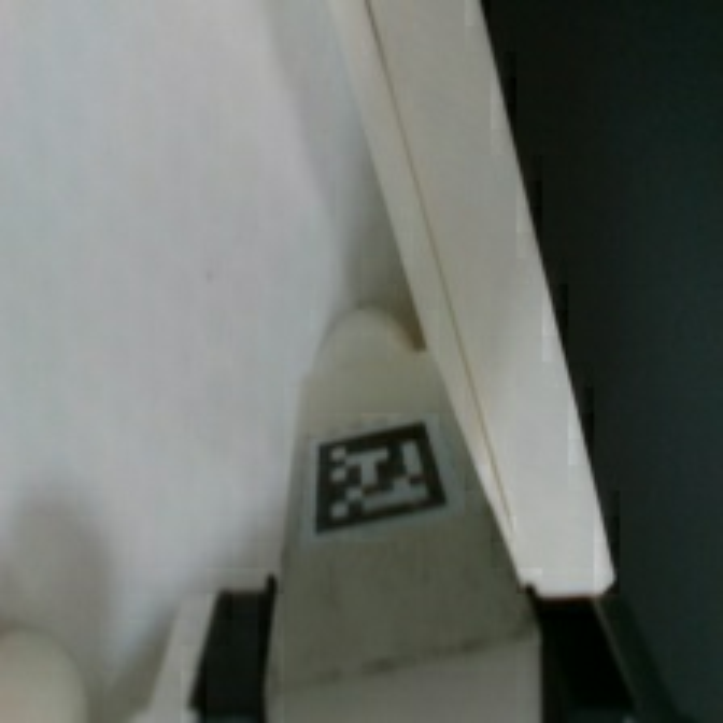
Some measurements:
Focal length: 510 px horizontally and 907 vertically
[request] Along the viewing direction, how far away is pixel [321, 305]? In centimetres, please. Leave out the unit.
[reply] 13.8
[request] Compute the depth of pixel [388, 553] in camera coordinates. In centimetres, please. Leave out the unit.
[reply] 7.3
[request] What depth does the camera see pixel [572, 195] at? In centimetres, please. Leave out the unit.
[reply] 14.0
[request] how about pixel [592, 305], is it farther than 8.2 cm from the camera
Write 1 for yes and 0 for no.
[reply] 1
